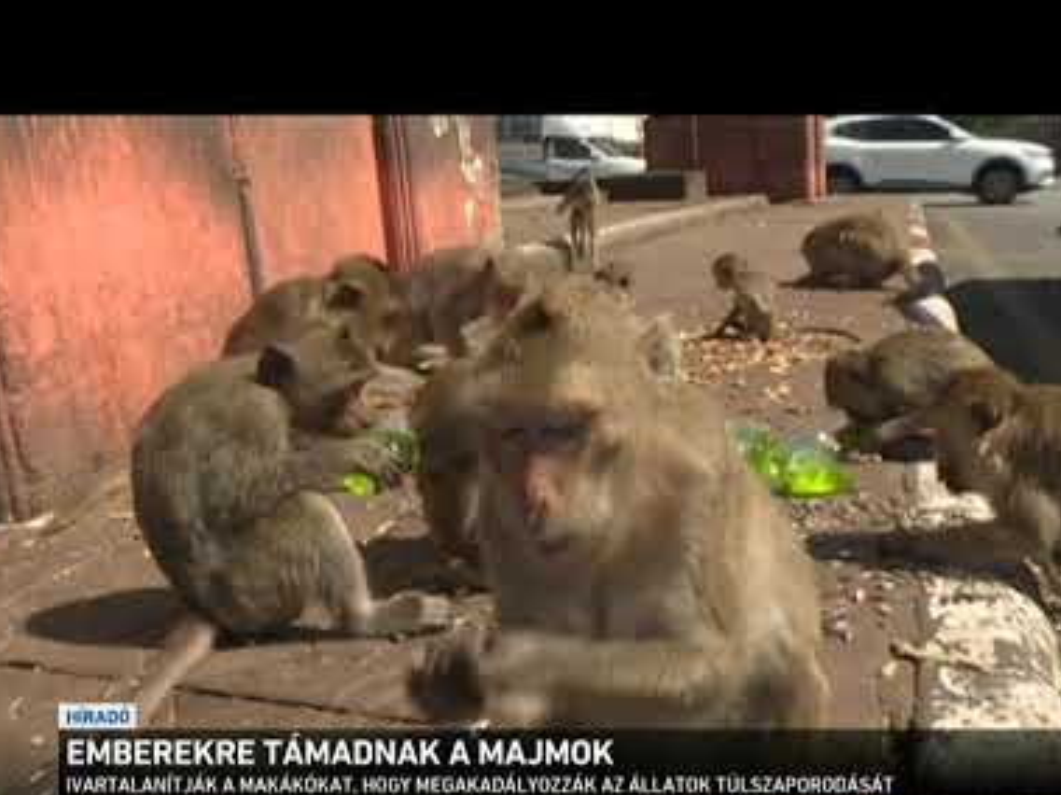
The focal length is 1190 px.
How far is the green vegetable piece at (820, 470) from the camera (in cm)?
498.4
